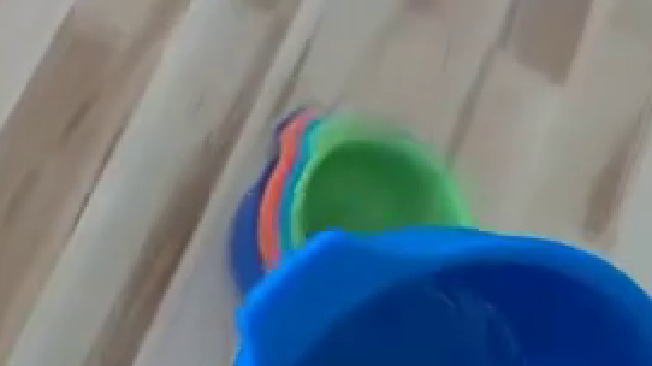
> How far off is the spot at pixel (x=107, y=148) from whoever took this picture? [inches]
12.4 in
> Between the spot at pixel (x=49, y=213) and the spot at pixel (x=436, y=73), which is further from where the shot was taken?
The spot at pixel (x=436, y=73)
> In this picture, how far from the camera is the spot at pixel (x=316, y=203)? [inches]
11.0 in
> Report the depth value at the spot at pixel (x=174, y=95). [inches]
13.1 in
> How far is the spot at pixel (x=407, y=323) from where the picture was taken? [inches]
4.9 in
